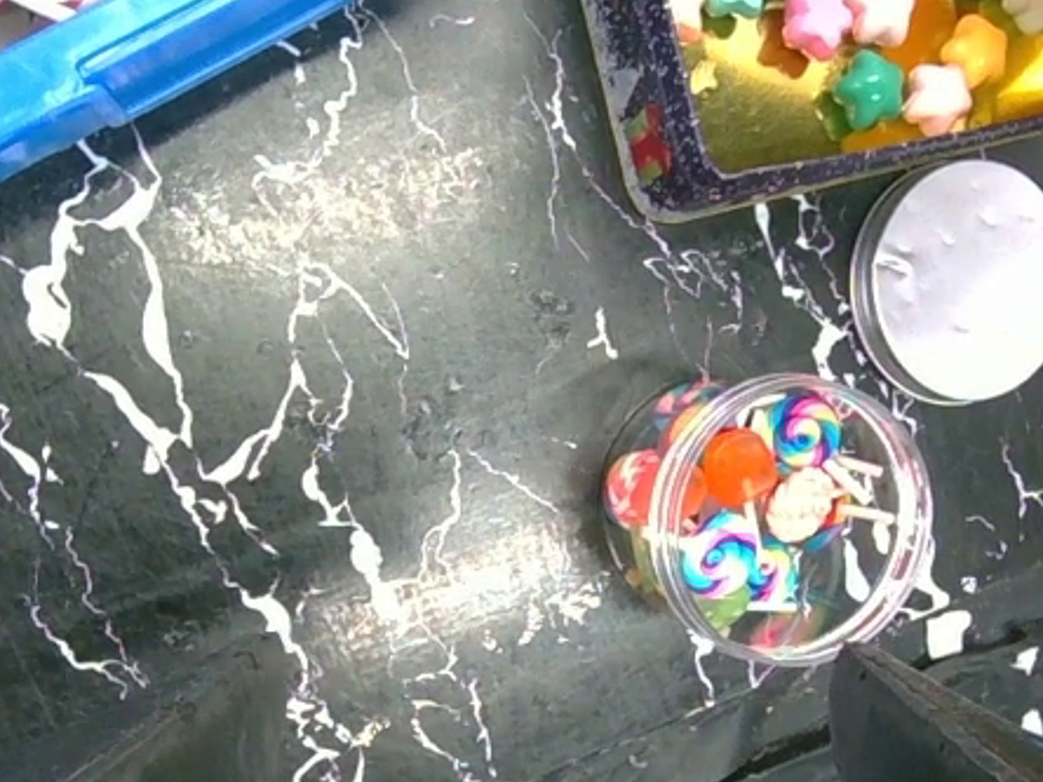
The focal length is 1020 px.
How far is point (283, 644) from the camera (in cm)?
30.5
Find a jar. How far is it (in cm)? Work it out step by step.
Pixel: (764, 480)
Endpoints: (604, 520), (931, 520)
Span in pixels = 931 − 604 = 327 px
Physical span ≈ 9.7 cm
Distance = focal length × physical span / span in pixels = 1020 × 9.7 / 327 = 30.3 cm
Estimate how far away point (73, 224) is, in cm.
27.3
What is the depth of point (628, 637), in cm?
33.9
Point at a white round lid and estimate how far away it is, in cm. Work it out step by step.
Pixel: (971, 252)
Endpoints: (950, 166), (984, 398)
Span in pixels = √((984 − 950)² + (398 − 166)²) = 234 px
Physical span ≈ 8.0 cm
Distance = focal length × physical span / span in pixels = 1020 × 8.0 / 234 = 34.9 cm
